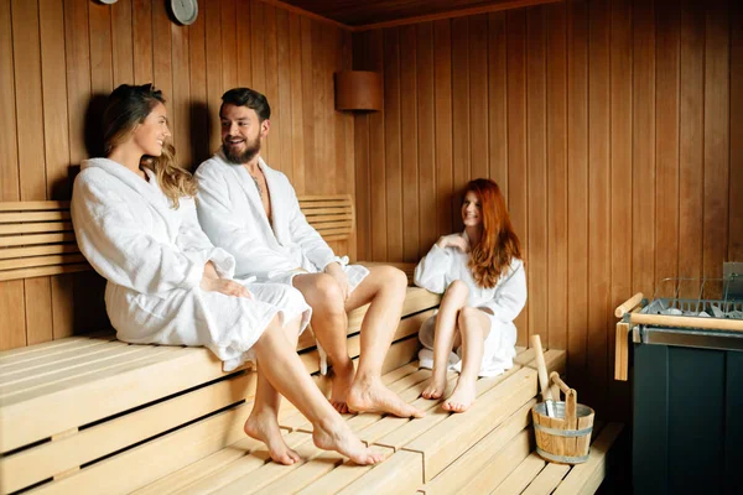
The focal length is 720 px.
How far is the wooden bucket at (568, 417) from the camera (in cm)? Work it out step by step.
Endpoints: (555, 371), (555, 463)
True size ~ 36.5 cm
Apparent size = 463 - 371 = 92 px
Depth = focal length * true size / apparent size = 720 * 36.5 / 92 = 285.7 cm
